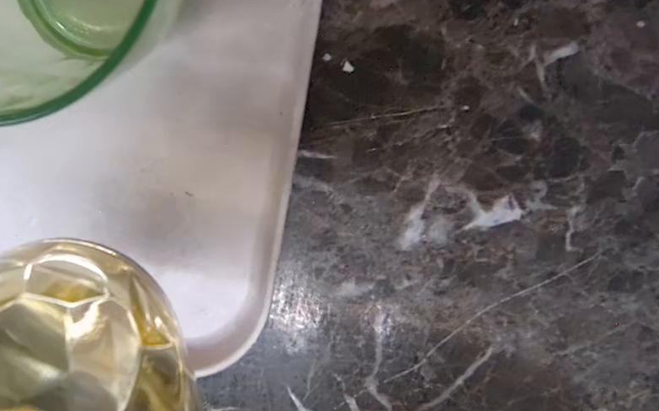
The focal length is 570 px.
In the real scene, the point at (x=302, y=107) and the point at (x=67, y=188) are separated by 9.2 cm, point to point.
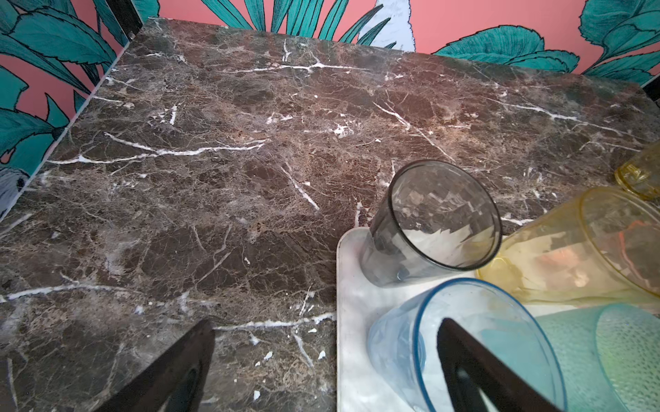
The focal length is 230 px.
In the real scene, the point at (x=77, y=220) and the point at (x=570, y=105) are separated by 85.8 cm, point to point.
